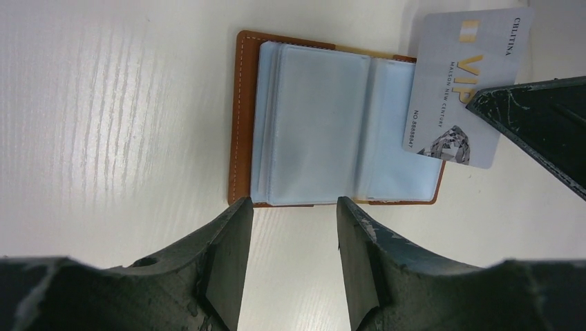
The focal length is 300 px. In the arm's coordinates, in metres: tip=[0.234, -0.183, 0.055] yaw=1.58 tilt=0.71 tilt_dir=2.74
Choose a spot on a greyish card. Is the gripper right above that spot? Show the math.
Greyish card: at (473, 43)
Going straight down, the gripper lands at: (274, 182)
Error right in the picture ~ 0.107 m
Error up in the picture ~ 0.081 m
Picture right, in the arm's axes = (cos(yaw), sin(yaw)) = (cos(1.58), sin(1.58)) = (-0.009, 1.000)
Picture up, in the arm's axes = (-sin(yaw), cos(yaw)) = (-1.000, -0.009)
Move = error right * picture right + error up * picture up = 0.107 * (-0.009, 1.000) + 0.081 * (-1.000, -0.009) = (-0.082, 0.106) m
Target = tip + move = (0.234, -0.183) + (-0.082, 0.106) = (0.152, -0.077) m
Length of the move = sqrt((-0.082)**2 + 0.106**2) = 0.134 m
Lined up (within 0.02 m)? 0.134 >= 0.02, so no
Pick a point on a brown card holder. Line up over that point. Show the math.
Brown card holder: at (249, 39)
Going straight down, the gripper lands at: (274, 182)
Error right in the picture ~ -0.011 m
Error up in the picture ~ 0.082 m
Picture right, in the arm's axes = (cos(yaw), sin(yaw)) = (cos(1.58), sin(1.58)) = (-0.009, 1.000)
Picture up, in the arm's axes = (-sin(yaw), cos(yaw)) = (-1.000, -0.009)
Move = error right * picture right + error up * picture up = -0.011 * (-0.009, 1.000) + 0.082 * (-1.000, -0.009) = (-0.082, -0.012) m
Target = tip + move = (0.234, -0.183) + (-0.082, -0.012) = (0.152, -0.195) m
Length of the move = sqrt((-0.082)**2 + (-0.012)**2) = 0.083 m
Lined up before the move (within 0.02 m)? 0.083 >= 0.02, so no
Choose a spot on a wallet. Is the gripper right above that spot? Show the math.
Wallet: at (322, 96)
Going straight down, the gripper lands at: (274, 182)
Error right in the picture ~ 0.029 m
Error up in the picture ~ 0.051 m
Picture right, in the arm's axes = (cos(yaw), sin(yaw)) = (cos(1.58), sin(1.58)) = (-0.009, 1.000)
Picture up, in the arm's axes = (-sin(yaw), cos(yaw)) = (-1.000, -0.009)
Move = error right * picture right + error up * picture up = 0.029 * (-0.009, 1.000) + 0.051 * (-1.000, -0.009) = (-0.051, 0.029) m
Target = tip + move = (0.234, -0.183) + (-0.051, 0.029) = (0.183, -0.154) m
Length of the move = sqrt((-0.051)**2 + 0.029**2) = 0.059 m
Lined up (within 0.02 m)? 0.059 >= 0.02, so no
